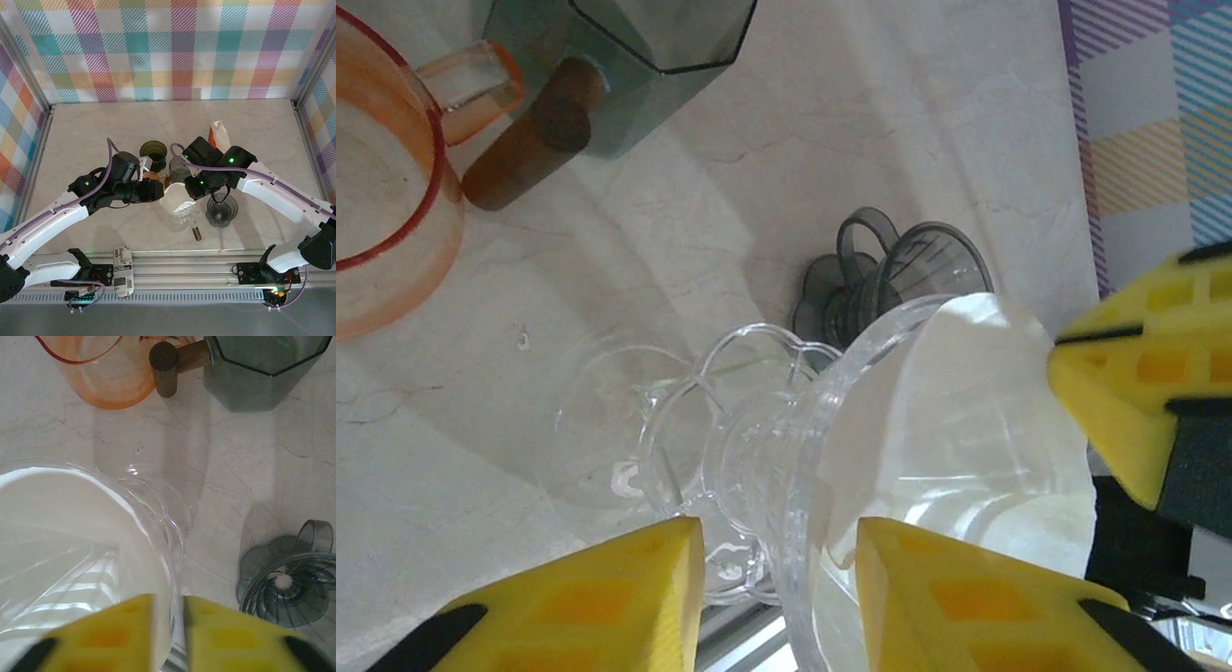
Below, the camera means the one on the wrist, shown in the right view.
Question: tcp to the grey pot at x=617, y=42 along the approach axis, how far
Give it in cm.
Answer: 13.6cm

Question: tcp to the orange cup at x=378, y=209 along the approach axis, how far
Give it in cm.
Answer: 14.9cm

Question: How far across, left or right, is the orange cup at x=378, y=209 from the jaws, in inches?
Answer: left by 6.2in

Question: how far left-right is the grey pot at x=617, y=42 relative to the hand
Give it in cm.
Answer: left by 5.3cm

